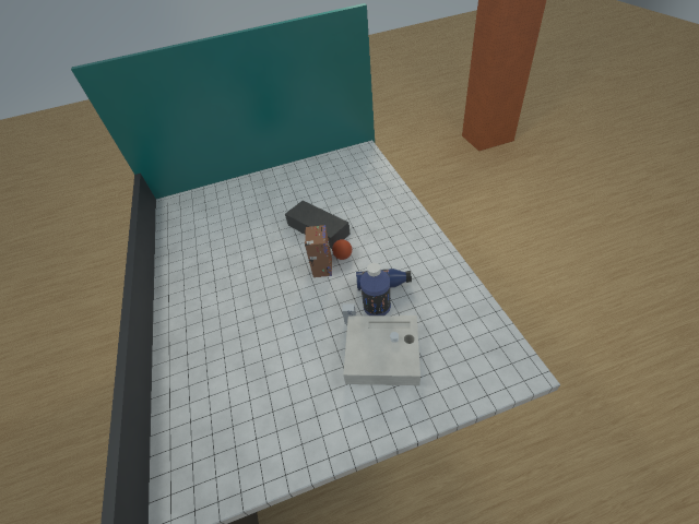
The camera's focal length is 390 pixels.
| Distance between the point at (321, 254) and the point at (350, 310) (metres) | 0.176 |
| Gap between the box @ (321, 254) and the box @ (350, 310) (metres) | 0.143 |
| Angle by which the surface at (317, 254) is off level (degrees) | 90 |
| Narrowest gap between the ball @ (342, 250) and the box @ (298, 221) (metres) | 0.014 |
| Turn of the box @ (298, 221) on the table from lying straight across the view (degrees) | 40 |
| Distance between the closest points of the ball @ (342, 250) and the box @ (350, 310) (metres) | 0.180 |
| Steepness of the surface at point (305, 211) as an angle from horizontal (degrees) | 0 |
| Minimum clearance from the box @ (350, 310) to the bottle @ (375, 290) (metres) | 0.025 |
